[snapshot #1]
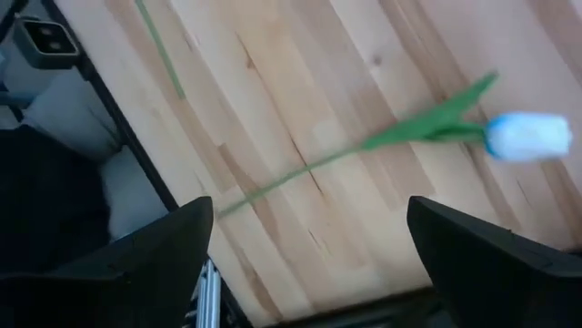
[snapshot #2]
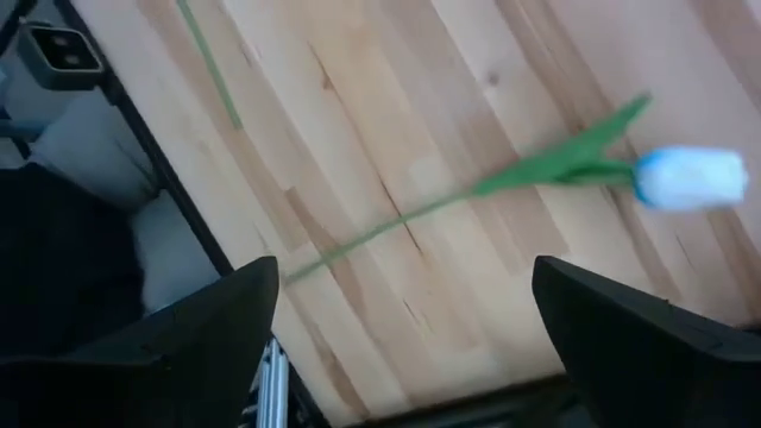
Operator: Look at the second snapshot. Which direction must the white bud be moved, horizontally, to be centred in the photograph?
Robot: left
